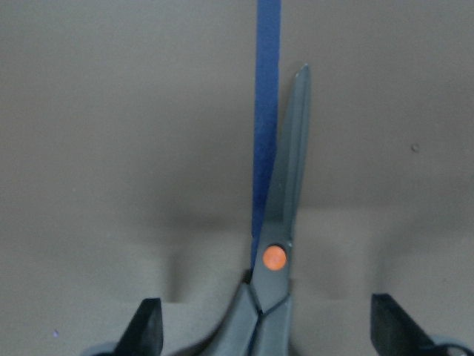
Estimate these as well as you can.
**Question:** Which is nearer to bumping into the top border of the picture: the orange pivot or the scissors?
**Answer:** the scissors

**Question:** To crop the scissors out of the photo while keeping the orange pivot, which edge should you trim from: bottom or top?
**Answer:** top

